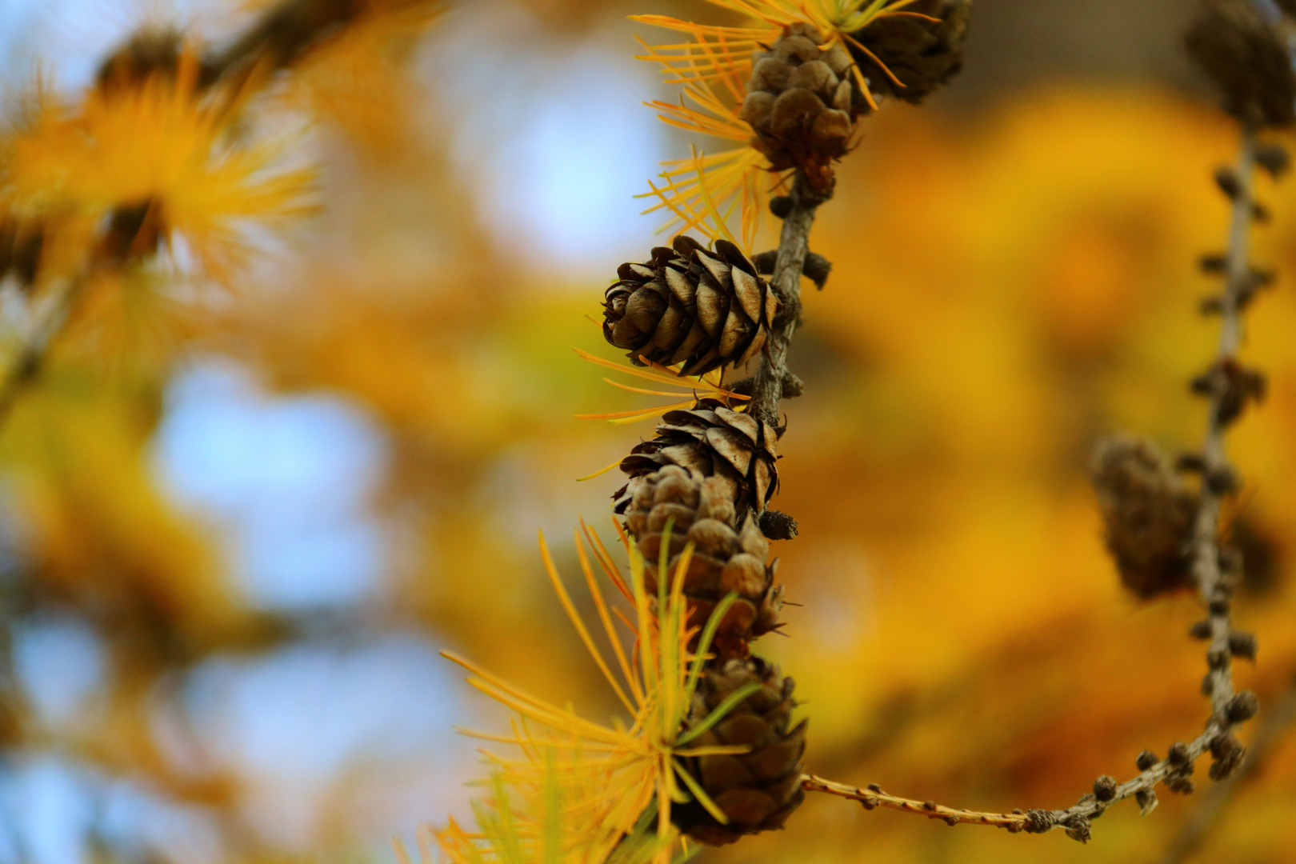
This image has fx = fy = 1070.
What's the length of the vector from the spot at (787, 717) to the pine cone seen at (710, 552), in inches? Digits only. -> 1.0
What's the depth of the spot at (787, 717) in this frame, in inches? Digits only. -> 6.2
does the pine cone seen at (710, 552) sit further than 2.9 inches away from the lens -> Yes.
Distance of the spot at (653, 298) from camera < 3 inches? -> No.
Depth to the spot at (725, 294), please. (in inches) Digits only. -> 6.8
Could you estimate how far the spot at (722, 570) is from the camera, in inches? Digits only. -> 6.2
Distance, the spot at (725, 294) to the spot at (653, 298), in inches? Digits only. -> 0.5
